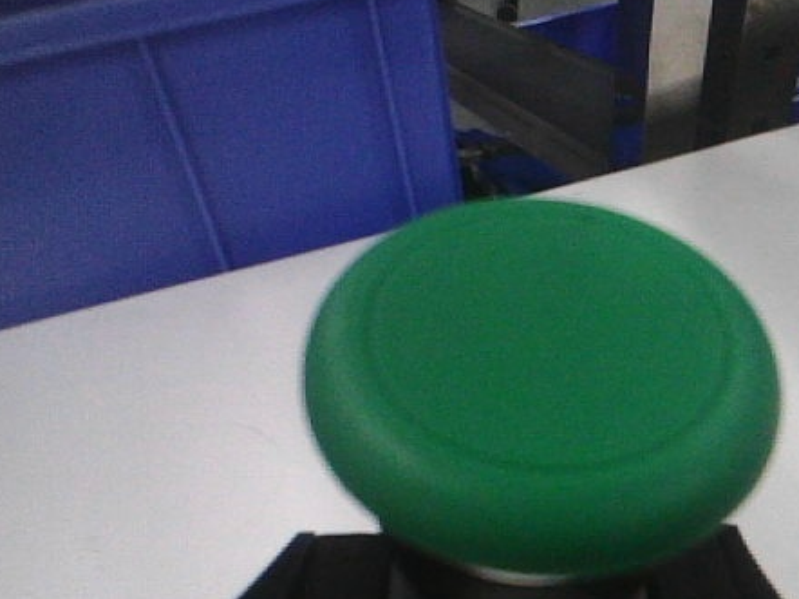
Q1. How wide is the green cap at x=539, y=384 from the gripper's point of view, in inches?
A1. 1.6in or so.

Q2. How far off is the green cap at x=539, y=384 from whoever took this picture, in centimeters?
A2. Roughly 7.5cm from the viewpoint.

